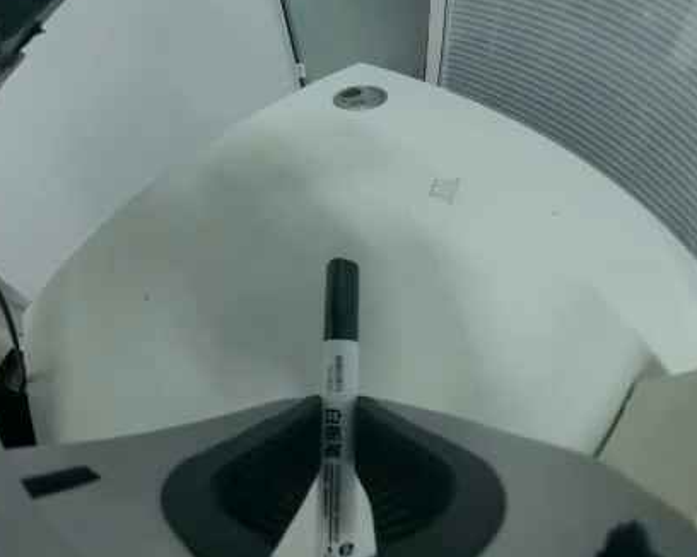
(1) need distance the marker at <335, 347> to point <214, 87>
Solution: 158.9 centimeters
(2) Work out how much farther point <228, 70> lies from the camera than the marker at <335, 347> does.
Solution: 94.5 centimeters
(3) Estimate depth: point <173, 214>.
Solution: 23.0 centimeters
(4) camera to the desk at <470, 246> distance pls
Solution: 18.1 centimeters
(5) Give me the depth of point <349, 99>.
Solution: 28.6 centimeters
